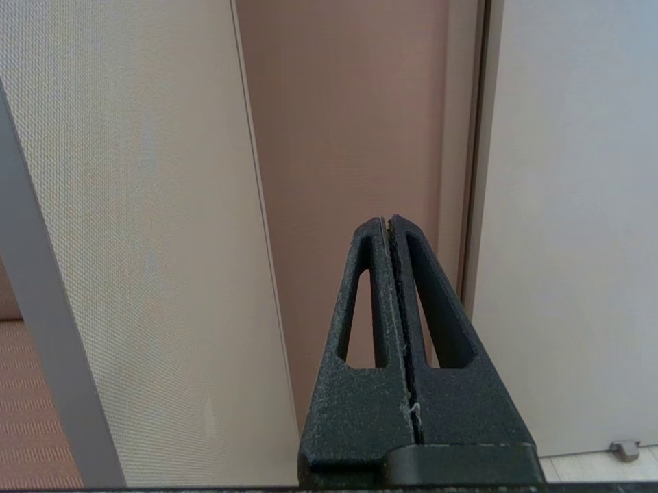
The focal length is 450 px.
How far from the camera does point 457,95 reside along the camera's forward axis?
0.542 metres

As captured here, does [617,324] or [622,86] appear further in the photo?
[617,324]

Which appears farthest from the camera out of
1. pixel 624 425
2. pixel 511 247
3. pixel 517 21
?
pixel 624 425

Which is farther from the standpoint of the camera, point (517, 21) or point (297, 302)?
point (297, 302)

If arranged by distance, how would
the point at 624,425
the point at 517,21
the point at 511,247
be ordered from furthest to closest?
the point at 624,425
the point at 511,247
the point at 517,21

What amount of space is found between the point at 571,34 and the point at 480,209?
224mm

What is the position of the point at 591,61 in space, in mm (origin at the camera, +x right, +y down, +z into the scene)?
(299, -211, 495)

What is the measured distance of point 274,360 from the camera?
1.755ft

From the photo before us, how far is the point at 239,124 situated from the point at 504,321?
48.5 centimetres

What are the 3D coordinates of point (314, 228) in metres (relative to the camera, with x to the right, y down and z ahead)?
(-0.021, -0.026, 0.632)

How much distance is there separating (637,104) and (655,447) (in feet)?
2.173

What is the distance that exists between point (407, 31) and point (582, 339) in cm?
53.1

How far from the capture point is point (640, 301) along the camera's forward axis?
646 millimetres

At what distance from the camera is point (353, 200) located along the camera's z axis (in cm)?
61.3

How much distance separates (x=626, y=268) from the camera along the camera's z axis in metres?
0.620

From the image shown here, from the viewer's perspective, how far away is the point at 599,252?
0.610m

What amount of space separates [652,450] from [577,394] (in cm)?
22.4

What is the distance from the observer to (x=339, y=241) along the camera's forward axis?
2.114 ft

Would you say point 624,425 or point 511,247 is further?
point 624,425

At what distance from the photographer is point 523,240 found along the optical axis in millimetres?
603

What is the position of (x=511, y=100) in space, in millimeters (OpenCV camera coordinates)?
(216, -172, 518)

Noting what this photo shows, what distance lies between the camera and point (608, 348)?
0.690 m

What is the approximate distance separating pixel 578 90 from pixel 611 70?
1.57 inches
